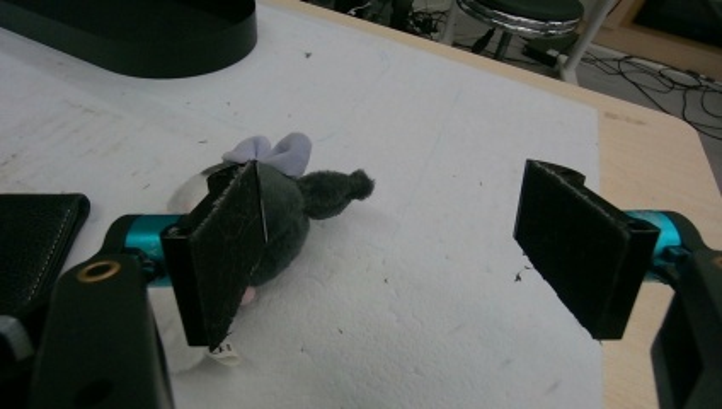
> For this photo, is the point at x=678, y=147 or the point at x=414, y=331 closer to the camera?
point at x=414, y=331
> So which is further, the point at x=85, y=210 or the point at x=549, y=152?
point at x=549, y=152
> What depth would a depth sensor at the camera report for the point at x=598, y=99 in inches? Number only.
14.6
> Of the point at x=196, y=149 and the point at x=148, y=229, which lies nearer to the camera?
point at x=148, y=229
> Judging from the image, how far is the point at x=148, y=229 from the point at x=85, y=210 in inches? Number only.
6.3
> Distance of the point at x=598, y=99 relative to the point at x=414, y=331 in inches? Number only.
13.1
